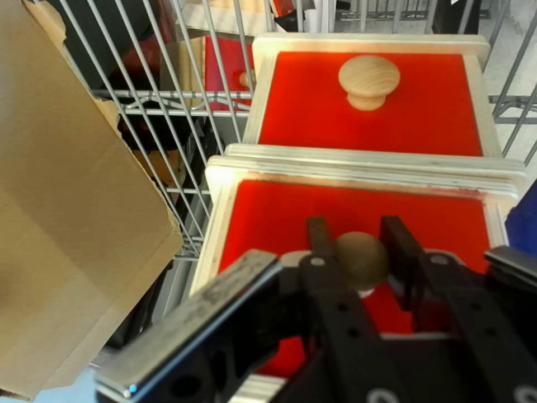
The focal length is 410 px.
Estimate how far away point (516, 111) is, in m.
0.33
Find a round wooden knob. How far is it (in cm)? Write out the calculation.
Pixel: (368, 74)
Edge pixels: (349, 102), (383, 58)
Apparent size = sqrt((383 - 349)^2 + (102 - 58)^2) = 56 px
Physical size: about 3.0 cm
Depth = focal length * physical size / apparent size = 410 * 3.0 / 56 = 22.0 cm
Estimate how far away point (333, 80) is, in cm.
24.6
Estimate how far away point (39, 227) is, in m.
0.34
